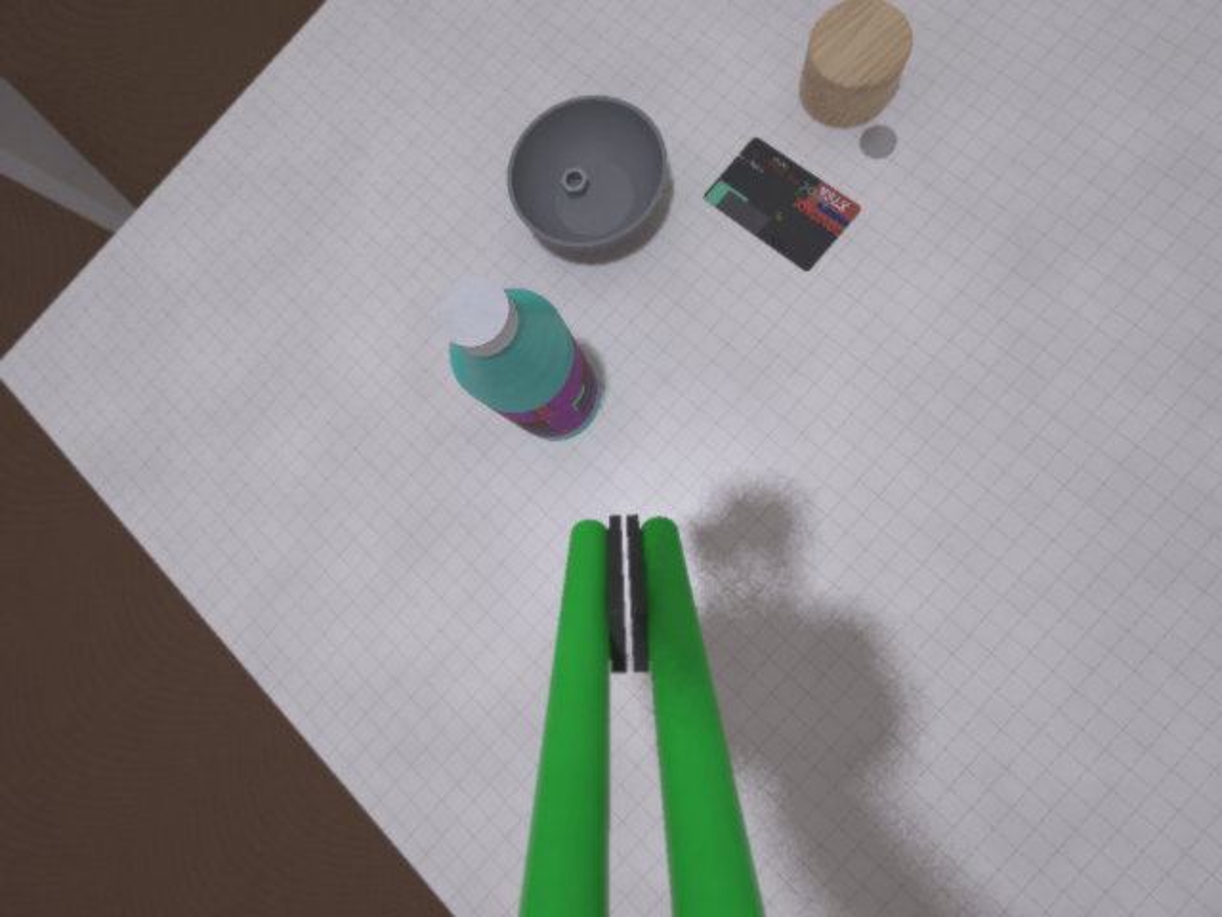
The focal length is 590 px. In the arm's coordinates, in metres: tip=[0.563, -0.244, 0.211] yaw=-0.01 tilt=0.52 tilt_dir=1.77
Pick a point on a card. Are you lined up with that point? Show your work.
Card: pixel (781, 203)
Going straight down, the gripper lands at: (672, 538)
Error right in the image ≈ 0.082 m
Error up in the image ≈ 0.210 m
Image right, in the arm's axes = (cos(yaw), sin(yaw)) = (cos(-0.01), sin(-0.01)) = (1.000, -0.010)
Image up, in the arm's axes = (-sin(yaw), cos(yaw)) = (0.010, 1.000)
Move = error right * image right + error up * image up = 0.082 * (1.000, -0.010) + 0.210 * (0.010, 1.000) = (0.084, 0.209) m
Goal = tip + move = (0.563, -0.244) + (0.084, 0.209) = (0.647, -0.035) m
Distance to move = sqrt(0.084^2 + 0.209^2) = 0.225 m
Lined up (within 0.02 m)? 0.225 >= 0.02, so no
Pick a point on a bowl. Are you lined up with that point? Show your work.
Bowl: pixel (608, 163)
Going straight down, the gripper lands at: (672, 538)
Error right in the image ≈ -0.029 m
Error up in the image ≈ 0.251 m
Image right, in the arm's axes = (cos(yaw), sin(yaw)) = (cos(-0.01), sin(-0.01)) = (1.000, -0.010)
Image up, in the arm's axes = (-sin(yaw), cos(yaw)) = (0.010, 1.000)
Move = error right * image right + error up * image up = -0.029 * (1.000, -0.010) + 0.251 * (0.010, 1.000) = (-0.026, 0.251) m
Goal = tip + move = (0.563, -0.244) + (-0.026, 0.251) = (0.537, 0.007) m
Distance to move = sqrt((-0.026)^2 + 0.251^2) = 0.252 m
Lined up (within 0.02 m)? 0.252 >= 0.02, so no
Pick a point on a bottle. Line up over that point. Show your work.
Bottle: pixel (518, 358)
Going straight down, the gripper lands at: (672, 538)
Error right in the image ≈ -0.058 m
Error up in the image ≈ 0.081 m
Image right, in the arm's axes = (cos(yaw), sin(yaw)) = (cos(-0.01), sin(-0.01)) = (1.000, -0.010)
Image up, in the arm's axes = (-sin(yaw), cos(yaw)) = (0.010, 1.000)
Move = error right * image right + error up * image up = -0.058 * (1.000, -0.010) + 0.081 * (0.010, 1.000) = (-0.057, 0.082) m
Goal = tip + move = (0.563, -0.244) + (-0.057, 0.082) = (0.506, -0.162) m
Distance to move = sqrt((-0.057)^2 + 0.082^2) = 0.100 m
Lined up before moving (within 0.02 m)? 0.100 >= 0.02, so no
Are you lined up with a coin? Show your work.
Coin: pixel (877, 142)
Going straight down, the gripper lands at: (672, 538)
Error right in the image ≈ 0.144 m
Error up in the image ≈ 0.243 m
Image right, in the arm's axes = (cos(yaw), sin(yaw)) = (cos(-0.01), sin(-0.01)) = (1.000, -0.010)
Image up, in the arm's axes = (-sin(yaw), cos(yaw)) = (0.010, 1.000)
Move = error right * image right + error up * image up = 0.144 * (1.000, -0.010) + 0.243 * (0.010, 1.000) = (0.146, 0.242) m
Goal = tip + move = (0.563, -0.244) + (0.146, 0.242) = (0.709, -0.002) m
Distance to move = sqrt(0.146^2 + 0.242^2) = 0.283 m
Lined up (within 0.02 m)? 0.283 >= 0.02, so no
